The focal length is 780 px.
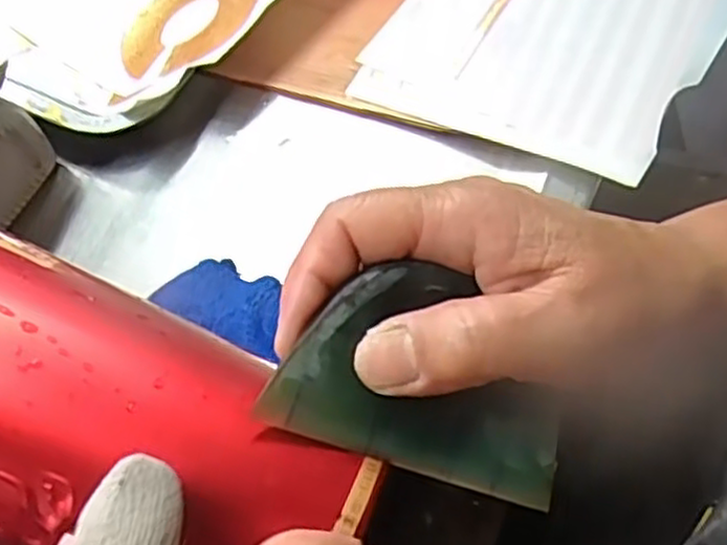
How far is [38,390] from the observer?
8.63 inches

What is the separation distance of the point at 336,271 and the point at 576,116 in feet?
0.677

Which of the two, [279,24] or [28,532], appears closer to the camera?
[28,532]

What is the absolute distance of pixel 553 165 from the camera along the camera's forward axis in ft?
1.200

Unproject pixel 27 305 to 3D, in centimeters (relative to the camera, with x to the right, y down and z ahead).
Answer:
(-9.9, 1.0, 22.9)

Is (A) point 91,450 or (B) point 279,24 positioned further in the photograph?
(B) point 279,24

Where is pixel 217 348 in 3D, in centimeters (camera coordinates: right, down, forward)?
(-4.5, 2.3, 23.8)

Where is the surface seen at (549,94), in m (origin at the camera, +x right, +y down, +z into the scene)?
(0.090, -0.086, 0.375)

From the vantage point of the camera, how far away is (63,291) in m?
0.235

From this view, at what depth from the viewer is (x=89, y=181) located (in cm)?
39.8

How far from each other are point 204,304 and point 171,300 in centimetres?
1.5

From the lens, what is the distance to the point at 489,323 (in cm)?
19.5

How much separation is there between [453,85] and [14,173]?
0.216 m

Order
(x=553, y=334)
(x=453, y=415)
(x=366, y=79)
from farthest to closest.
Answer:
(x=366, y=79)
(x=453, y=415)
(x=553, y=334)

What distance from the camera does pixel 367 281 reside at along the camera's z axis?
0.212 meters

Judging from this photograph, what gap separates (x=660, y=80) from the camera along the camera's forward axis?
1.238 feet

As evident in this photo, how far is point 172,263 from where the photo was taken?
0.372 meters

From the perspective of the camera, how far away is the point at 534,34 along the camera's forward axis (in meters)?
0.394

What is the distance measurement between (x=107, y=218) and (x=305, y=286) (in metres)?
0.209

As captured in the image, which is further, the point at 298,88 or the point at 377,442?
the point at 298,88

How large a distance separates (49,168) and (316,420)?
0.818 feet

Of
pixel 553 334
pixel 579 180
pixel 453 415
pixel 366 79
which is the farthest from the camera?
pixel 366 79

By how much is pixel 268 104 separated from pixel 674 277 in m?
0.256
